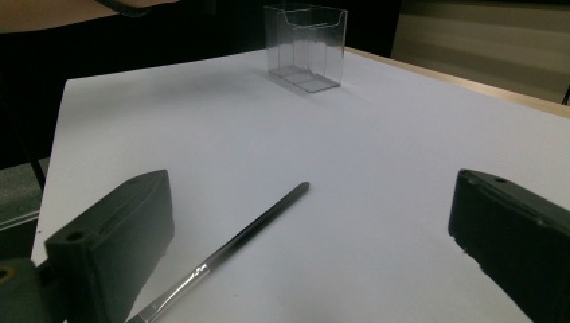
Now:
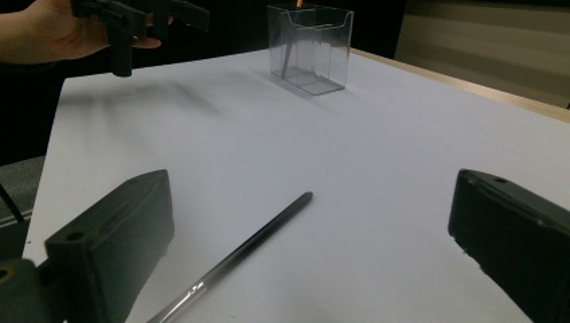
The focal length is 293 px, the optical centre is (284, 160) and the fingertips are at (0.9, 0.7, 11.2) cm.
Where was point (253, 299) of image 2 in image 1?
[252, 280]
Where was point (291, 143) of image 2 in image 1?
[288, 138]
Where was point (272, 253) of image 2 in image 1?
[269, 239]
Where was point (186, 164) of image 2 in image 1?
[184, 162]
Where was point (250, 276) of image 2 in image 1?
[250, 260]
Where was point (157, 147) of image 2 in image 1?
[157, 146]
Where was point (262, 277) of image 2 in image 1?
[261, 261]
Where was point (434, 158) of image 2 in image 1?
[430, 152]
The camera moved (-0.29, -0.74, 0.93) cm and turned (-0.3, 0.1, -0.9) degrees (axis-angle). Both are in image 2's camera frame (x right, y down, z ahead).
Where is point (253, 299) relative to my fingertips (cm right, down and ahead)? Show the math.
Match in image 1: (252, 280)
Lens distortion: small
Without the rotation = (252, 280) rotated by (0.3, -0.1, 0.9) degrees = (250, 278)
Shift in y = 278 − 299 = -21 px
Pixels from centre = 278 − 160 = 118 px
Depth = (focal length × move down − pixels from centre × move ahead) ÷ shift = (293 × (-0.74) − 118 × 0.93) ÷ (-21) = (-216.82 − 109.74) ÷ (-21) = -326.56 ÷ (-21) = 15.6 cm
Right of the camera = (x − centre x) × depth ÷ focal length = (253 − 284) × 15.6 ÷ 293 = -1.7 cm
Down from the camera = (y − centre y) × depth ÷ focal length = (299 − 160) × 15.6 ÷ 293 = 7.4 cm
Offset = (right, down, depth) − fingertips = (-1.7, 7.4, 15.6) − (0.9, 0.7, 11.2) = (-2.6, 6.7, 4.4) cm
If I closed now, would that point be between the fingertips? no
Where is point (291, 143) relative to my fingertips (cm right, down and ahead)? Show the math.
Match in image 1: (288, 138)
Lens distortion: small
Without the rotation = (288, 138) rotated by (0.3, -0.1, 0.9) degrees = (288, 137)
Shift in y = 137 − 143 = -6 px, too small to triangulate
Depth ≈ 29.5 cm
Right of the camera = (x − centre x) × depth ÷ focal length = (291 − 284) × 29.5 ÷ 293 = 0.7 cm
Down from the camera = (y − centre y) × depth ÷ focal length = (143 − 160) × 29.5 ÷ 293 = -1.7 cm
Offset = (right, down, depth) − fingertips = (0.7, -1.7, 29.5) − (0.9, 0.7, 11.2) = (-0.2, -2.4, 18.3) cm
If I closed now, would that point be between the fingertips? no
